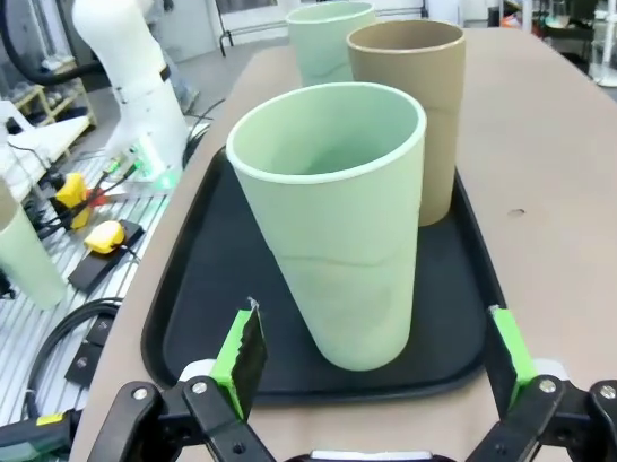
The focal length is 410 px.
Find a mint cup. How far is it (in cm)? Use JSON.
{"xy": [328, 157], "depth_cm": 22.9}
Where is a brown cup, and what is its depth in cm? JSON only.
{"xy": [413, 55], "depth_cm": 24.1}
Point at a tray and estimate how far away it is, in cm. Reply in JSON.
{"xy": [222, 263], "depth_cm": 33.5}
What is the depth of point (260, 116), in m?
0.195
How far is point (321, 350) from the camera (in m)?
0.252
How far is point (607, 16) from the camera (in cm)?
228.2
